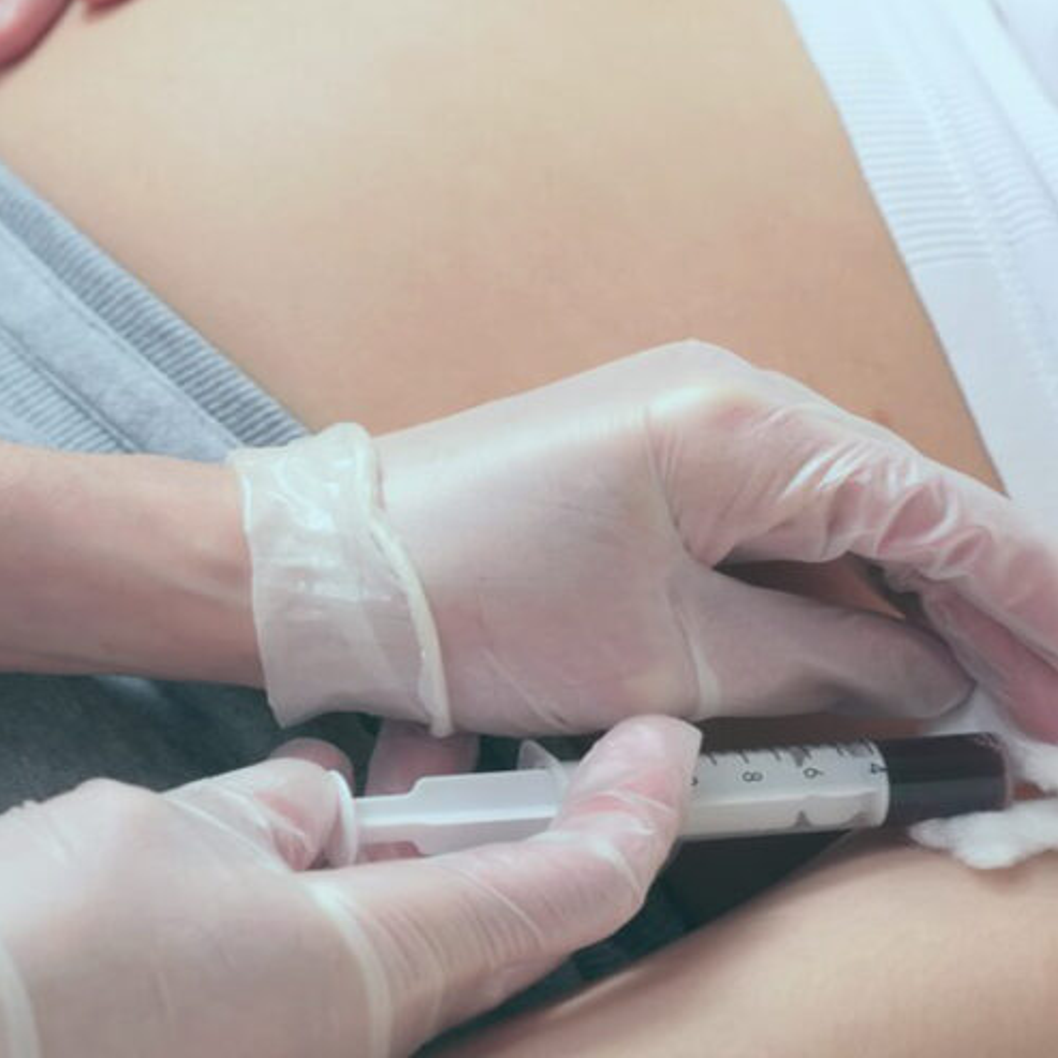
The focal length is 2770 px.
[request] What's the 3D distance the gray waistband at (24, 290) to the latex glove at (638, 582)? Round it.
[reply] 7 inches
